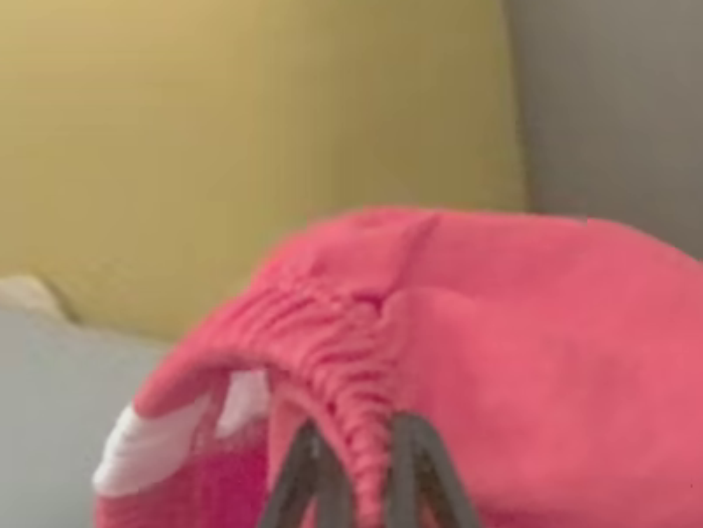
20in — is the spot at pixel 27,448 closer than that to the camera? no
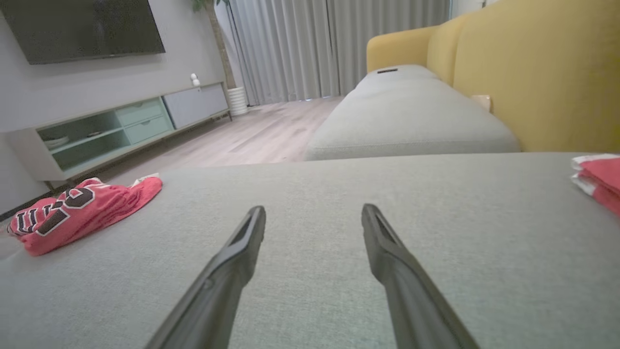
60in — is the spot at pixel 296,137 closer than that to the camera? no
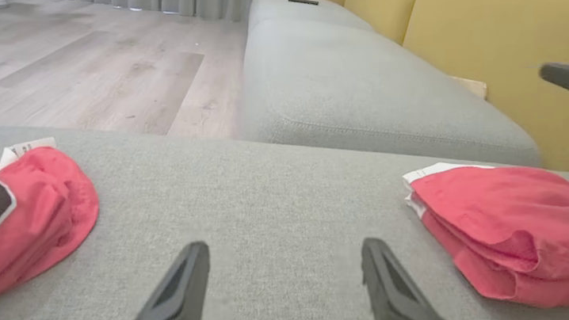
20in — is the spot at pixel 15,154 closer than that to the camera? yes
